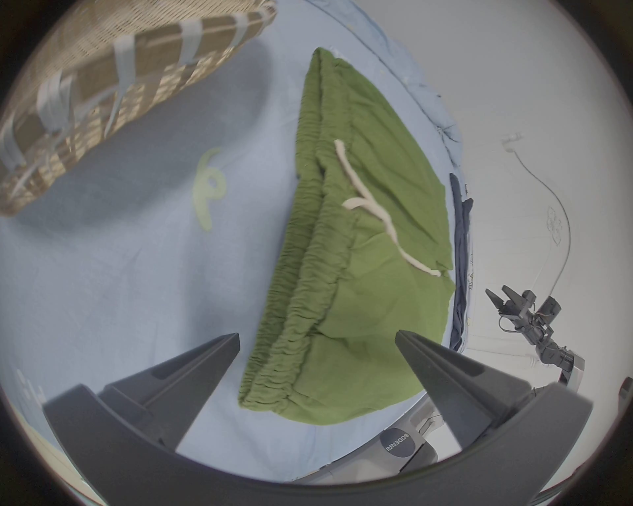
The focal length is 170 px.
Compute the depth difference, pixel x=356, y=221 minus pixel x=203, y=254.
A: 0.028 metres
B: 0.048 metres
A: 0.028 metres

If I'm looking through this camera, how far away is pixel x=334, y=127?
A: 0.131 metres
B: 0.495 metres
C: 0.318 metres
D: 0.204 metres
A: 0.131 metres

If you measured straight from pixel x=211, y=249 to pixel x=203, y=254 with a ruler, what would you get?
0.006 metres

Tell me how far it is between pixel x=255, y=314 and pixel x=334, y=127.
A: 0.347 metres
B: 0.164 metres
B: 0.164 metres

If you measured from the camera, would pixel x=264, y=191 or pixel x=211, y=249 be closer?
A: pixel x=264, y=191
B: pixel x=211, y=249
B: pixel x=211, y=249

How far does the camera sit from pixel x=255, y=314?
A: 0.050 metres
B: 0.105 metres
C: 0.072 metres
B: 0.105 metres

How much distance separates the camera from pixel x=224, y=214?
A: 0.046 metres
B: 0.204 metres
C: 0.428 metres
D: 0.097 metres
D: 0.097 metres

